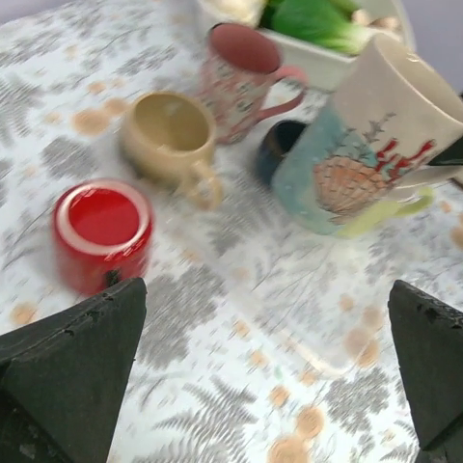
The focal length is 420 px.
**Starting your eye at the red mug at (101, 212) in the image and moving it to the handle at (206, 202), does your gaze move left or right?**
right

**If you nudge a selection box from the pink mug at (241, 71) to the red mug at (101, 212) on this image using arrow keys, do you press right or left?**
left

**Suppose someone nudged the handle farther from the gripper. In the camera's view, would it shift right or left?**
left

